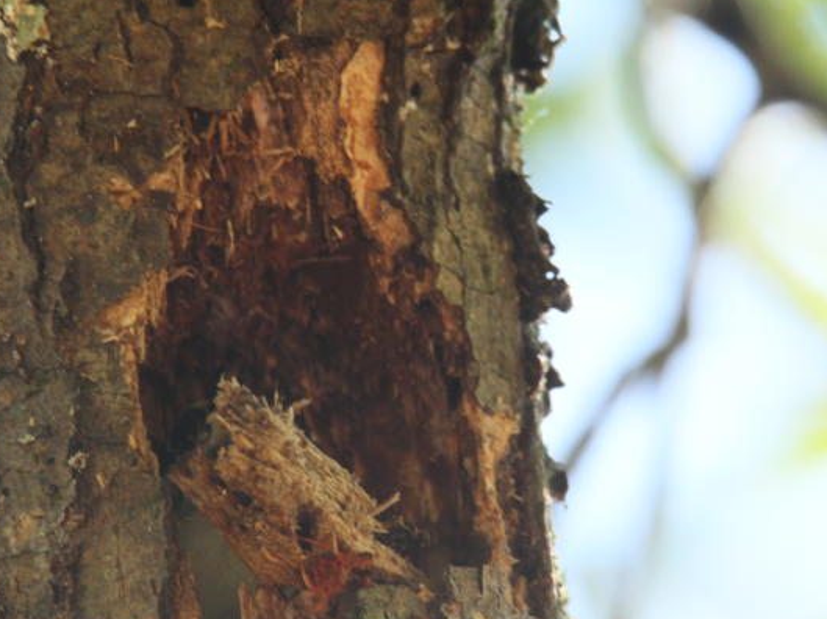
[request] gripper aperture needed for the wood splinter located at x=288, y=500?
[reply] My estimate is 2.9 cm.
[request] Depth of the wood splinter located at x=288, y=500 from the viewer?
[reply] I'd say 50.5 cm.
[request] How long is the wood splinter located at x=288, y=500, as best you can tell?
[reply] I'd put the wood splinter located at x=288, y=500 at 6.0 cm.
